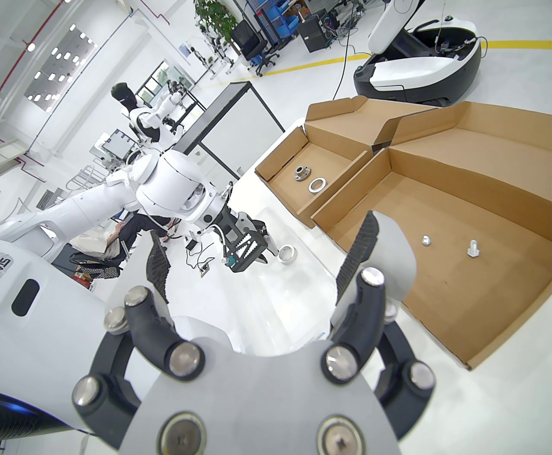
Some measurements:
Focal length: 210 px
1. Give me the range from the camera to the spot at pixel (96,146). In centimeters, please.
511.3 cm
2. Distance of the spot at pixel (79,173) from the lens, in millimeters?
5181 mm
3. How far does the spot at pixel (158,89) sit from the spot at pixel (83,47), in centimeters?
188.1 cm
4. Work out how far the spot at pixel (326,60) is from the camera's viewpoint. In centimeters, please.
275.4 cm
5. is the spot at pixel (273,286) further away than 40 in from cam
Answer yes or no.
no
